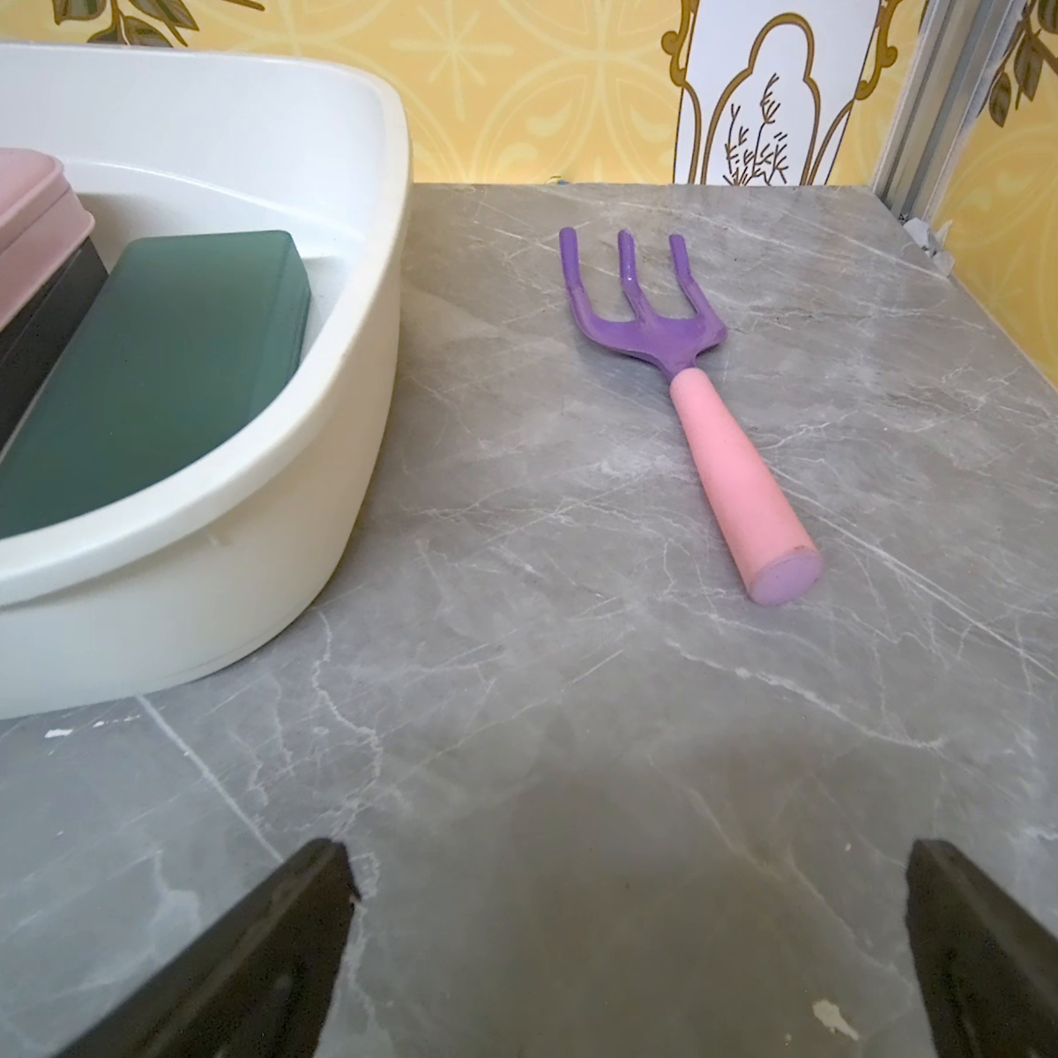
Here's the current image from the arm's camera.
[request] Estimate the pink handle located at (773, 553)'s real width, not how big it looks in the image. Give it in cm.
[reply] 2.3 centimetres
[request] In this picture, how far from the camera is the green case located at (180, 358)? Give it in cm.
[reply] 21.7 centimetres
